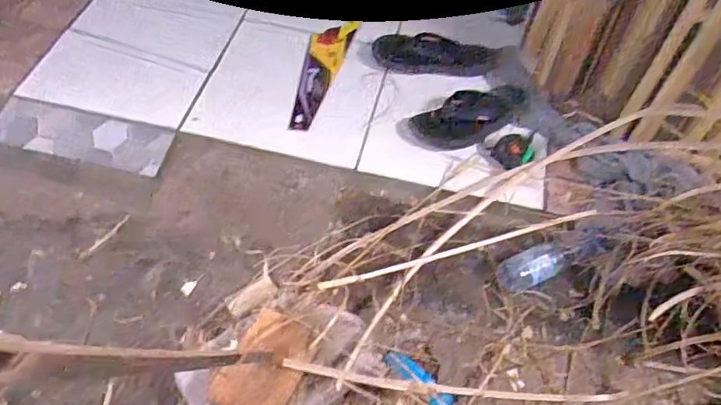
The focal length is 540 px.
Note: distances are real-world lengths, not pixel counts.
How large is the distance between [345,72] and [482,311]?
654mm

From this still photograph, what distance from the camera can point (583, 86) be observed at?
1222 millimetres

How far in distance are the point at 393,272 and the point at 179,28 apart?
88.2cm

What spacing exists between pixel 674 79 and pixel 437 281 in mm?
609

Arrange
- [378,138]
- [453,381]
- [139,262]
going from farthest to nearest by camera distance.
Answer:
[378,138]
[139,262]
[453,381]

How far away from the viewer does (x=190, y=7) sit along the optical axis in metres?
1.47

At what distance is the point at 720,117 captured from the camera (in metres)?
1.03

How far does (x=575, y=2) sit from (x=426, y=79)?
1.202 feet

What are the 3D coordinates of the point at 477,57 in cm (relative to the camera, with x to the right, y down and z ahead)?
(28.1, -34.9, 129.3)

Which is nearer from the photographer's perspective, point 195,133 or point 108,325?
point 108,325

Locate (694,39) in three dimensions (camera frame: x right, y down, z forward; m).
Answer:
(0.620, -0.302, 0.998)

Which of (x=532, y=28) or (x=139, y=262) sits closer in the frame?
(x=139, y=262)

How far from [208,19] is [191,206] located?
22.69 inches

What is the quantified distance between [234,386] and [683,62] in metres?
1.00

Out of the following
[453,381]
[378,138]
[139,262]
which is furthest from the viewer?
[378,138]

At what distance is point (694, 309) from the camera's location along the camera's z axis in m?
0.92

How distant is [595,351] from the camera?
3.283 feet

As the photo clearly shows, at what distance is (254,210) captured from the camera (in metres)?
1.15

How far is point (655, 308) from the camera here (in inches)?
37.87

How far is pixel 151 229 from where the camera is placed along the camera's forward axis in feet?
3.67

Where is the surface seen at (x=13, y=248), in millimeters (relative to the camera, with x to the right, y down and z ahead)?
(-695, 91, 1078)

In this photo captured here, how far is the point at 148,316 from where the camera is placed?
1.02 m
